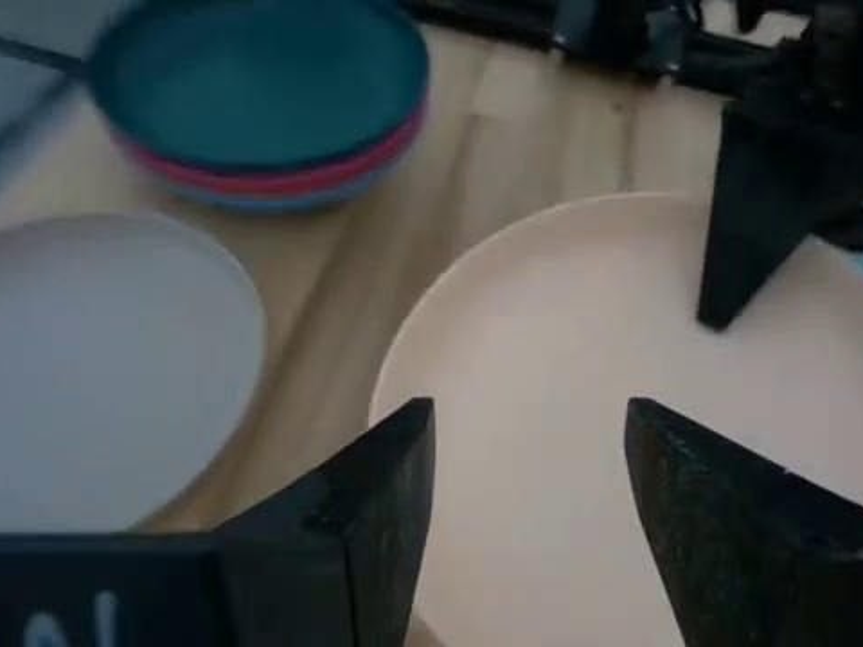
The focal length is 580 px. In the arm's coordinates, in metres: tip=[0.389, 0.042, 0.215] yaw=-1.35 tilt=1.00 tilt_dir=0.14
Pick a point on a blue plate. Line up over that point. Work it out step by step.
Blue plate: at (250, 87)
Where the gripper would land: (462, 619)
Gap right in the picture ~ -0.144 m
Gap up in the picture ~ 0.280 m
Picture right, in the arm's axes = (cos(yaw), sin(yaw)) = (cos(-1.35), sin(-1.35)) = (0.219, -0.976)
Picture up, in the arm's axes = (-sin(yaw), cos(yaw)) = (0.976, 0.219)
Move = gap right * picture right + gap up * picture up = -0.144 * (0.219, -0.976) + 0.280 * (0.976, 0.219) = (0.242, 0.202) m
Target = tip + move = (0.389, 0.042) + (0.242, 0.202) = (0.631, 0.244) m
Length of the move = sqrt(0.242**2 + 0.202**2) = 0.315 m
Lined up before the move (within 0.02 m)? 0.315 >= 0.02, so no
